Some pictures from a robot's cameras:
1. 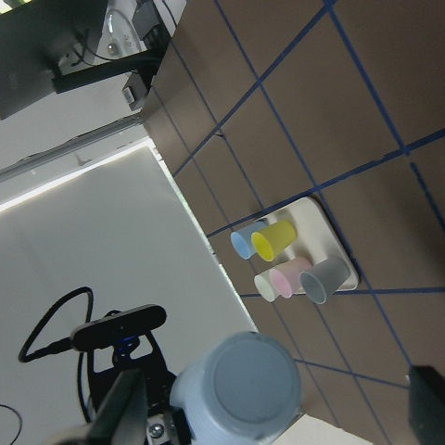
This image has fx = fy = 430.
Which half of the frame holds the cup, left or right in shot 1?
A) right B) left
A
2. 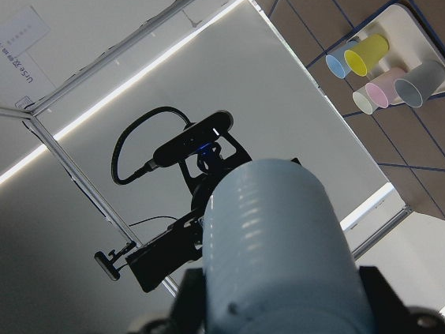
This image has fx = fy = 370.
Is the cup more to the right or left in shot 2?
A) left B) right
B
